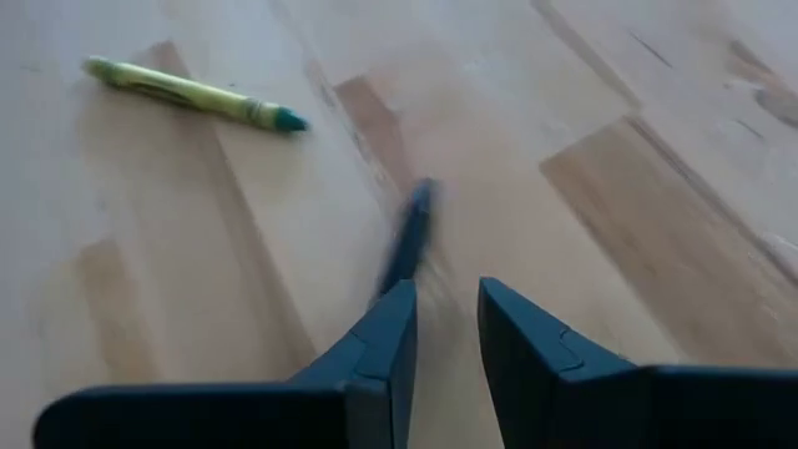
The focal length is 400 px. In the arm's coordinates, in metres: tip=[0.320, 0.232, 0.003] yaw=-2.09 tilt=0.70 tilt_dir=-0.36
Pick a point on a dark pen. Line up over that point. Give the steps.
Dark pen: pixel (409, 237)
Where the gripper would land: (448, 302)
Gap right in the image ≈ -0.011 m
Gap up in the image ≈ 0.019 m
Image right, in the arm's axes = (cos(yaw), sin(yaw)) = (cos(-2.09), sin(-2.09)) = (-0.496, -0.868)
Image up, in the arm's axes = (-sin(yaw), cos(yaw)) = (0.868, -0.496)
Move = gap right × image right + gap up × image up = -0.011 × (-0.496, -0.868) + 0.019 × (0.868, -0.496) = (0.022, 0.000) m
Goal = tip + move = (0.320, 0.232) + (0.022, 0.000) = (0.342, 0.232) m
Distance to move = √(0.022² + 0.000²) = 0.022 m
Already lined up (within 0.02 m)? 0.022 ≥ 0.02, so no
